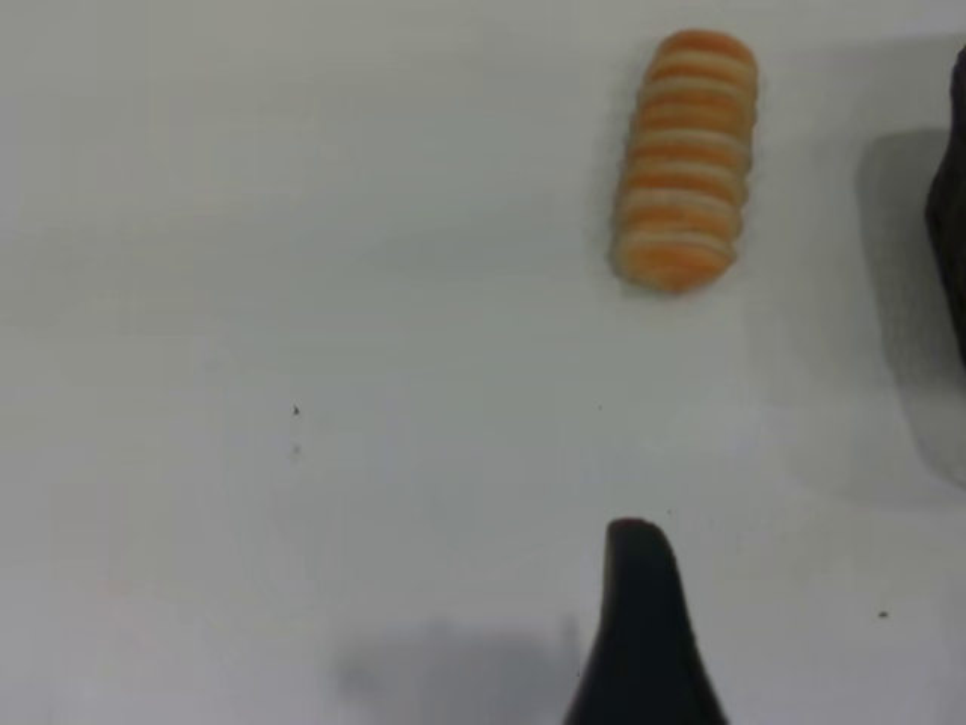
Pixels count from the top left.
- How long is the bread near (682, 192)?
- Approximately 14.5 cm
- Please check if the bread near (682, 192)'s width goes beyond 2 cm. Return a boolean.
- True
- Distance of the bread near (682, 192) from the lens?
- Approximately 46.1 cm
